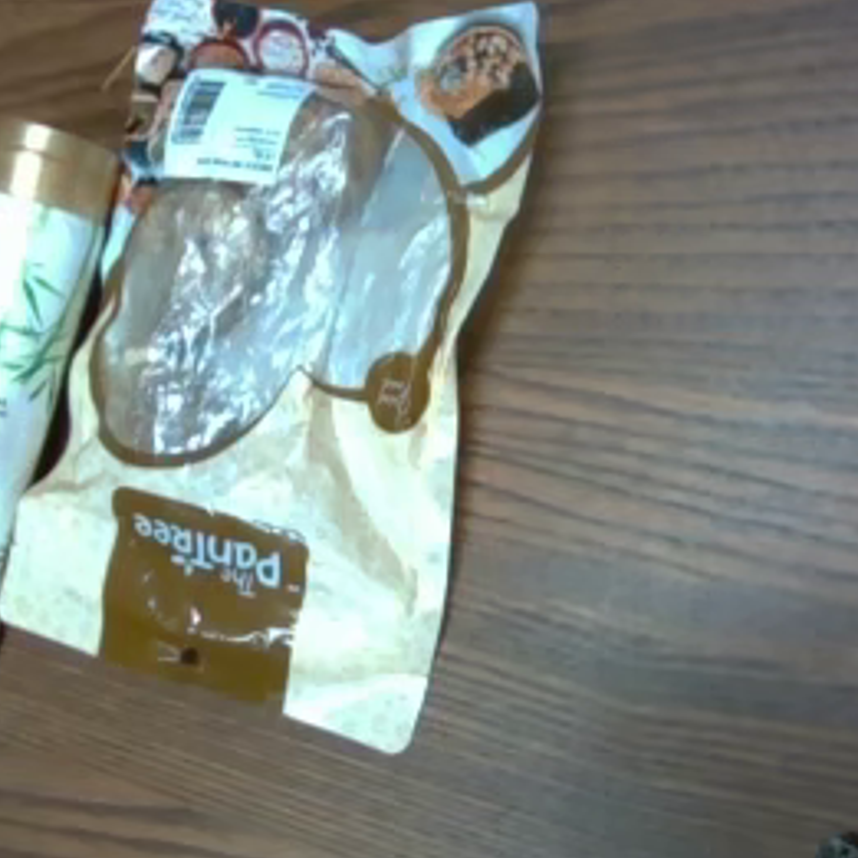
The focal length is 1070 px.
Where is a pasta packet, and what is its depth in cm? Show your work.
Position in the image: (235, 517)
Edges: (204, 684), (346, 35)
Size in pixels = √((346 − 204)² + (684 − 35)²) = 664 px
Actual size ≈ 21.7 cm
Distance = focal length × actual size ÷ size in pixels = 1070 × 21.7 ÷ 664 = 35.0 cm
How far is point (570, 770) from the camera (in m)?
0.32
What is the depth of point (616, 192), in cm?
32.4
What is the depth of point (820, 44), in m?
0.30
